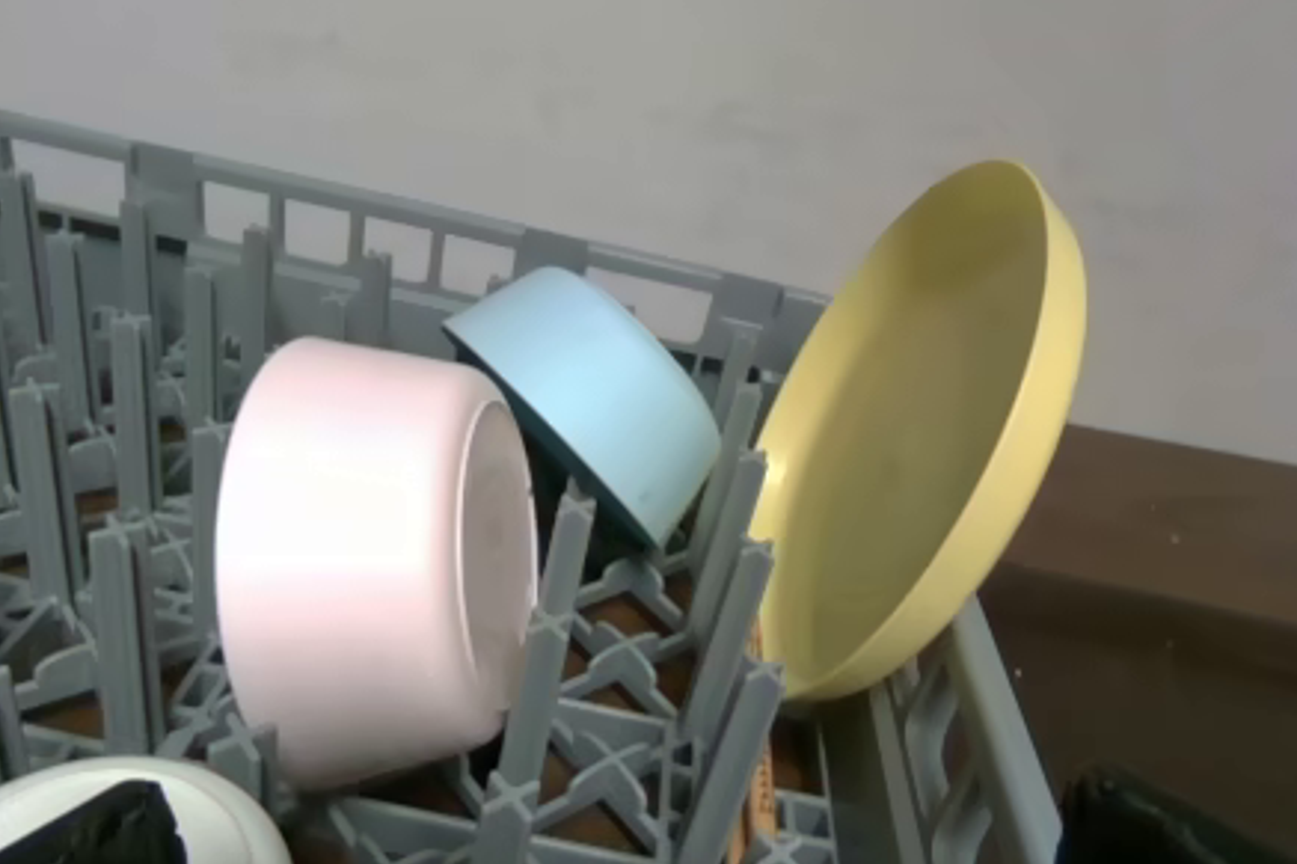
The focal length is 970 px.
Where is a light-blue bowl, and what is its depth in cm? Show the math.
Pixel: (606, 399)
Endpoints: (497, 292), (696, 492)
Size in pixels = √((696 − 497)² + (492 − 292)²) = 282 px
True size ≈ 10.0 cm
Distance from the camera = focal length × true size / size in pixels = 970 × 10.0 / 282 = 34.4 cm
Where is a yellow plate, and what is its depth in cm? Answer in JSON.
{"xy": [915, 420], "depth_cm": 33.2}
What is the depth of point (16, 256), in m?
0.431
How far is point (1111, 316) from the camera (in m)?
0.610
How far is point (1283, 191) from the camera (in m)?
0.568
